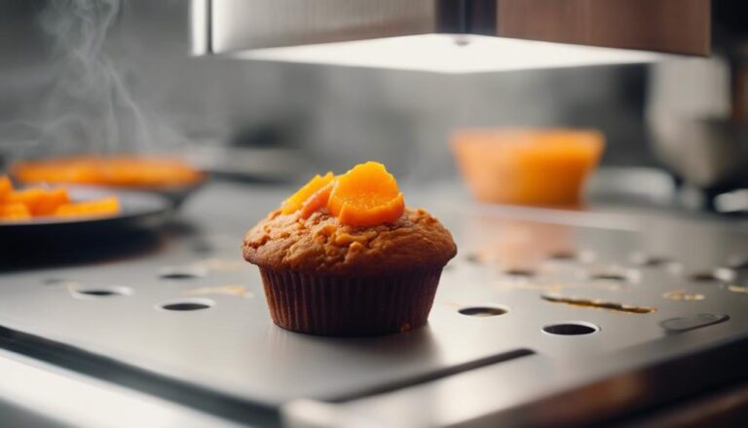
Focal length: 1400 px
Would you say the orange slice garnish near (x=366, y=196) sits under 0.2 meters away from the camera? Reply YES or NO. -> NO
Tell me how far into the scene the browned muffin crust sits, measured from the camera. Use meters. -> 0.493 meters
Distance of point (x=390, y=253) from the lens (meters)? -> 0.492 meters
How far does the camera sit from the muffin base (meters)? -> 0.491 meters
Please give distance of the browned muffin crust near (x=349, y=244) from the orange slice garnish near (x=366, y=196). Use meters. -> 0.020 meters
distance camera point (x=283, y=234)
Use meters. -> 0.508 meters
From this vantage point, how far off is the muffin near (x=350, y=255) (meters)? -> 0.489 meters
